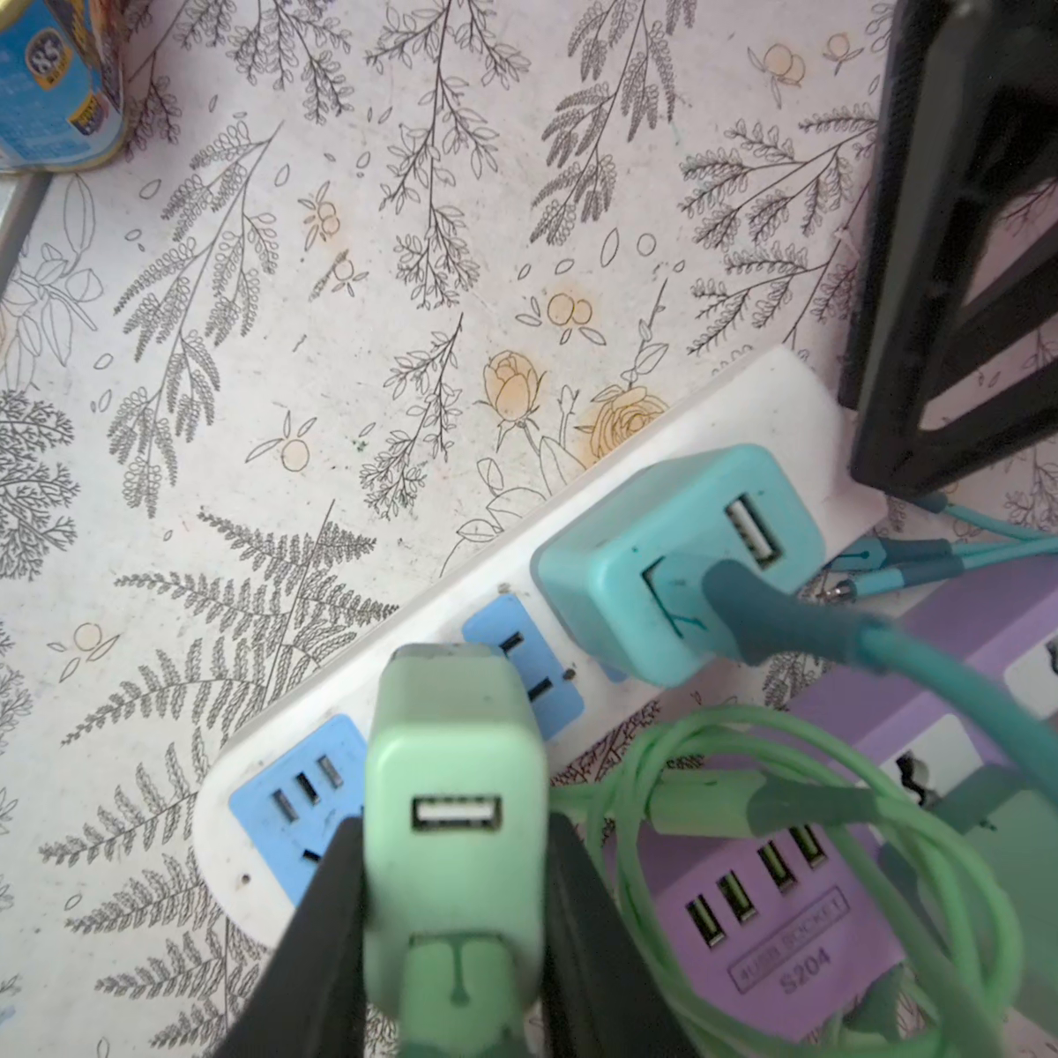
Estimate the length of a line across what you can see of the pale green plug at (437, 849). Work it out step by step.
Physical span ~ 2.4 cm
Opposite edges: (365, 849), (546, 849)
Apparent span = 546 - 365 = 181 px
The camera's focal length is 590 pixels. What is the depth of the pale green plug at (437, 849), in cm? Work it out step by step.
Depth = focal length * physical span / apparent span = 590 * 2.4 / 181 = 7.8 cm
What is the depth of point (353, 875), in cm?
8.1
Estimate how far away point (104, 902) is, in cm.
16.4
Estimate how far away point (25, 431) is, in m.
0.17
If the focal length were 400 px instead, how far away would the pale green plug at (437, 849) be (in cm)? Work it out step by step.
Depth = focal length * physical span / apparent span = 400 * 2.4 / 181 = 5.3 cm
